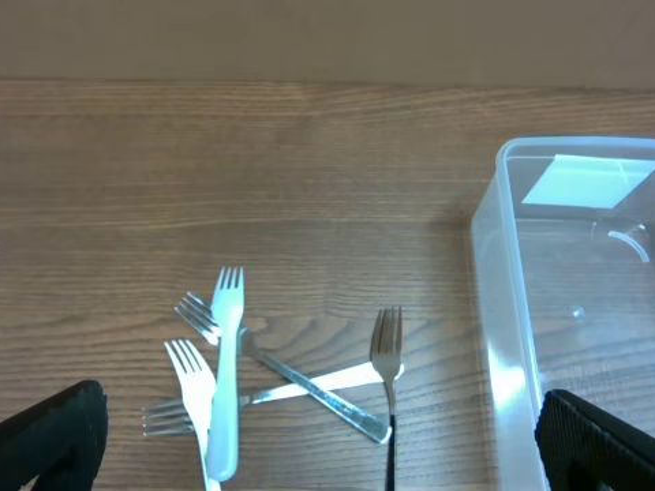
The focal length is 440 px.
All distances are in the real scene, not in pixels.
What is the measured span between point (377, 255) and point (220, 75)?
0.835 feet

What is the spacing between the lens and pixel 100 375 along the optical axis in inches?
13.28

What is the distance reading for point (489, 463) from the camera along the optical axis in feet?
1.044

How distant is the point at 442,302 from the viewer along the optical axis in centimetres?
37.0

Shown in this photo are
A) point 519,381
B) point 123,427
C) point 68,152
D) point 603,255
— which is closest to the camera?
point 519,381

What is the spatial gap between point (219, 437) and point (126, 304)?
0.438 ft

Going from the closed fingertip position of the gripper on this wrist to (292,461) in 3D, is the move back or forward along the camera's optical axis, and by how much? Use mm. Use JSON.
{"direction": "forward", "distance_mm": 220}

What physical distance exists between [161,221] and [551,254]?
1.141 feet

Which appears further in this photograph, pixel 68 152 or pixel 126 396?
pixel 68 152

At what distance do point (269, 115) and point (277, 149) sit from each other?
0.044m

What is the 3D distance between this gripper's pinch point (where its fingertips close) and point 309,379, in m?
0.254

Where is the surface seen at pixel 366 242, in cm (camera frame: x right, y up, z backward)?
(3.4, 0.3, -39.2)

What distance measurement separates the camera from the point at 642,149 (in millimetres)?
321

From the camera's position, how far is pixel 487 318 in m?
0.349

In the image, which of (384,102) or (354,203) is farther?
(384,102)

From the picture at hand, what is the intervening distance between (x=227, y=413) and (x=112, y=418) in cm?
8.7

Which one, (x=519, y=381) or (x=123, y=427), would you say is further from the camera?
(x=123, y=427)

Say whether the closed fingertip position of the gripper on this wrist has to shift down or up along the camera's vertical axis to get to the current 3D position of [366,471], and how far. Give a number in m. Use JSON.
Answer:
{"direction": "down", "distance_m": 0.127}

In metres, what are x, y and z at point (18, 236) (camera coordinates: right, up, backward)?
(-0.272, 0.008, -0.386)

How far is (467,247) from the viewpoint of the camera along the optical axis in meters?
0.392

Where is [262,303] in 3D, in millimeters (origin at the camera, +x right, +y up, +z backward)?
(-53, -48, -365)

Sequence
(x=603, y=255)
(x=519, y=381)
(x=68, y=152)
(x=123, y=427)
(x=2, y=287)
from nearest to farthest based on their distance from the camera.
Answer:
1. (x=519, y=381)
2. (x=123, y=427)
3. (x=2, y=287)
4. (x=603, y=255)
5. (x=68, y=152)

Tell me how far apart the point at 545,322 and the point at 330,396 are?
7.32 inches

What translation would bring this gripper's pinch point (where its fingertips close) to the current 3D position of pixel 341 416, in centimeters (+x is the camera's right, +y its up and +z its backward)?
(1.2, -9.3, -23.4)

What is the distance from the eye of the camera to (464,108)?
46.1cm

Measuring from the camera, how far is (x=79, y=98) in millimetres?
455

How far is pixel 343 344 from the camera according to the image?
352 millimetres
